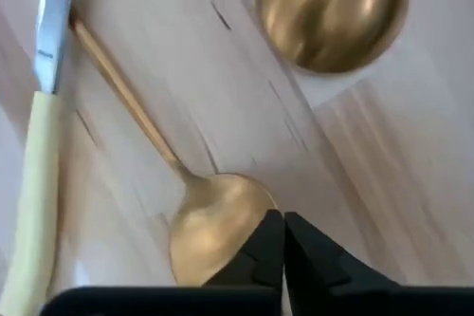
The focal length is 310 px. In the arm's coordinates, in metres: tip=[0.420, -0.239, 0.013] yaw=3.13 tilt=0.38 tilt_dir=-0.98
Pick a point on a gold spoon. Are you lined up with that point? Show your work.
Gold spoon: at (208, 228)
Where the gripper would land: (289, 220)
Gap right in the picture ≈ -0.030 m
Gap up in the picture ≈ -0.003 m
Picture right, in the arm's axes = (cos(yaw), sin(yaw)) = (cos(3.13), sin(3.13)) = (-1.000, 0.012)
Picture up, in the arm's axes = (-sin(yaw), cos(yaw)) = (-0.012, -1.000)
Move = gap right × picture right + gap up × picture up = -0.030 × (-1.000, 0.012) + (-0.003) × (-0.012, -1.000) = (0.030, 0.003) m
Target = tip + move = (0.420, -0.239) + (0.030, 0.003) = (0.450, -0.236) m
Distance to move = √(0.030² + 0.003²) = 0.030 m
Lined up (within 0.02 m)? 0.030 ≥ 0.02, so no
